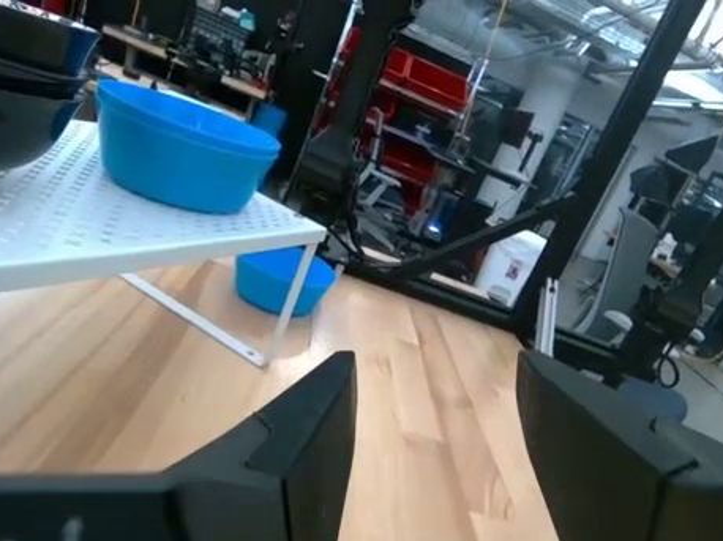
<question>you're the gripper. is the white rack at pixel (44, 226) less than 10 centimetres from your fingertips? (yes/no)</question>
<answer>No.</answer>
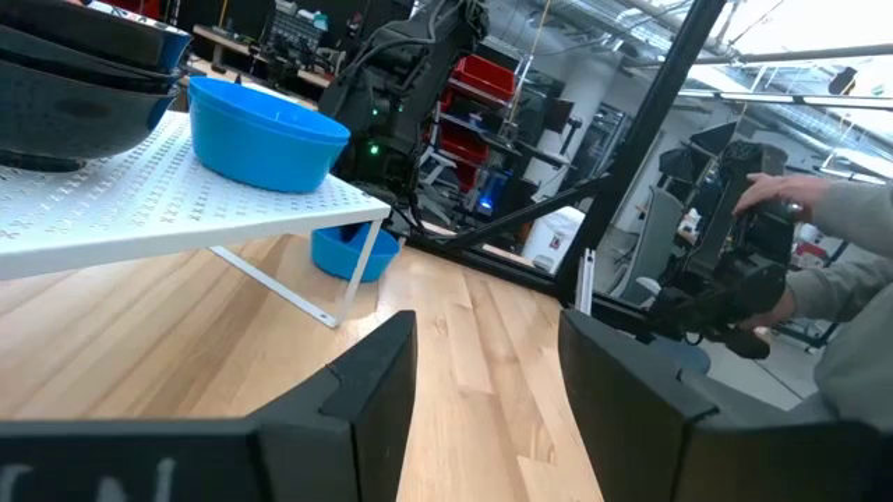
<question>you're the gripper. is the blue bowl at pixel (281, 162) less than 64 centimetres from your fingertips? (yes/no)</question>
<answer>Yes.</answer>
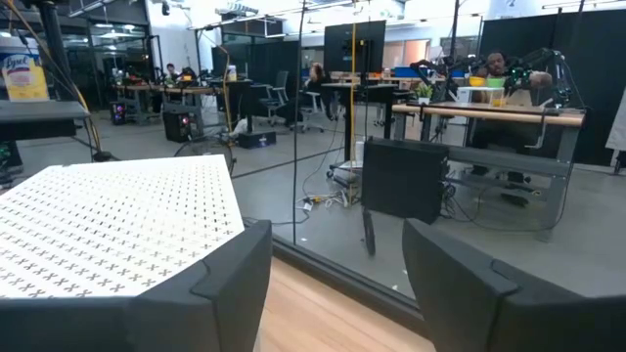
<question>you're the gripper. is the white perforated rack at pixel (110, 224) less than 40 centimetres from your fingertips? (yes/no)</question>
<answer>Yes.</answer>
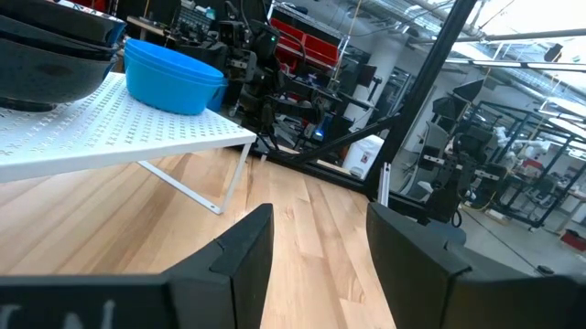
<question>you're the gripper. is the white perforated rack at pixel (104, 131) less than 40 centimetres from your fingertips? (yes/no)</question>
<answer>Yes.</answer>
